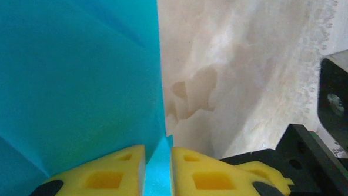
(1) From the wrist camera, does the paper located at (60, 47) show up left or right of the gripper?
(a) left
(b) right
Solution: a
